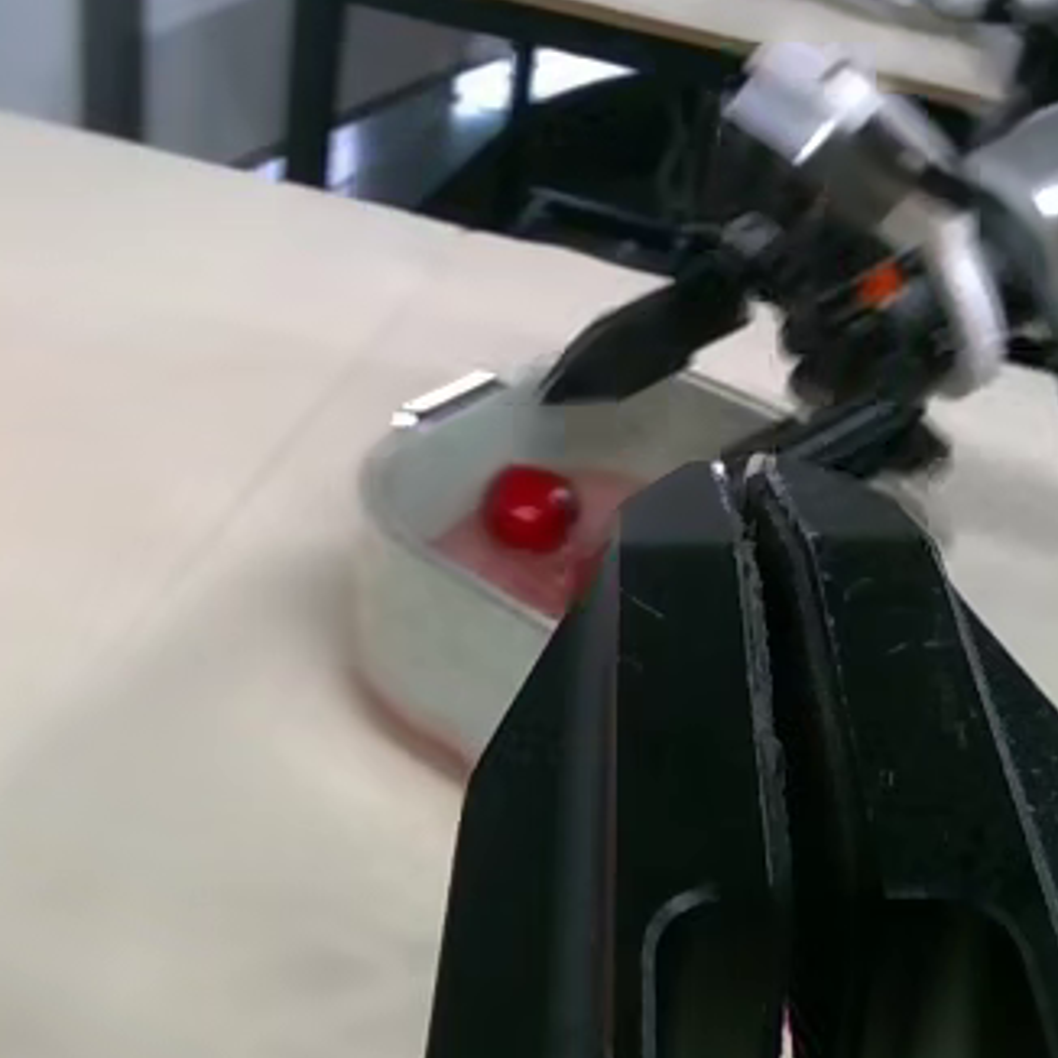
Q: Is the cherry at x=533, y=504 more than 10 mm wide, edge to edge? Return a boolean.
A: true
